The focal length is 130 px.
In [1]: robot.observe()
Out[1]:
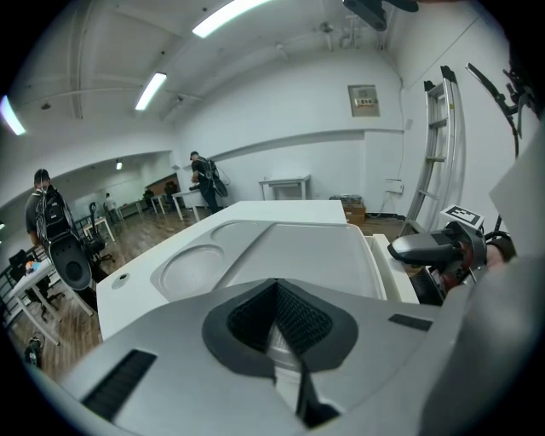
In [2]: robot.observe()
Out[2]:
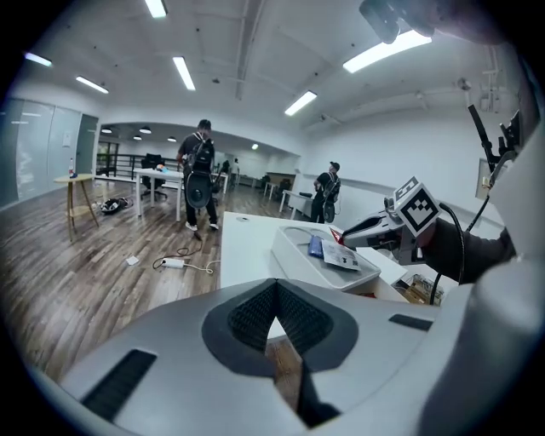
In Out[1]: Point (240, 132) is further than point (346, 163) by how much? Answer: By about 0.39 m.
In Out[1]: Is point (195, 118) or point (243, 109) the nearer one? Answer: Going with point (243, 109).
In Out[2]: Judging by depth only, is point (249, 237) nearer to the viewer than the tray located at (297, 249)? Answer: no
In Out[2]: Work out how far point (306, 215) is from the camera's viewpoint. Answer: Maybe 4.23 m.
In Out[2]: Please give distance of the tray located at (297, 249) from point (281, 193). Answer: The distance is about 5.15 m.
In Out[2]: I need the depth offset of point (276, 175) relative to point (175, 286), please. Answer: The gap is 4.86 m.
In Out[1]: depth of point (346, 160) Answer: Around 2.00 m.
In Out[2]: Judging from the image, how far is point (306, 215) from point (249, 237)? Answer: Best guess: 3.94 m.
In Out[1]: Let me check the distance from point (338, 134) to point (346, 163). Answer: approx 0.53 m
